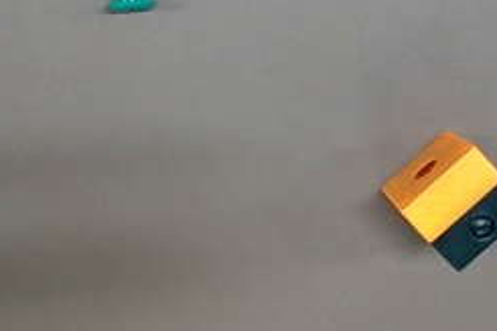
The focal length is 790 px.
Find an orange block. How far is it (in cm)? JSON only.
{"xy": [447, 177], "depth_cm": 56.3}
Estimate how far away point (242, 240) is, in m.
0.652
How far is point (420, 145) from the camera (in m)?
0.635
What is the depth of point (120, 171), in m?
0.643
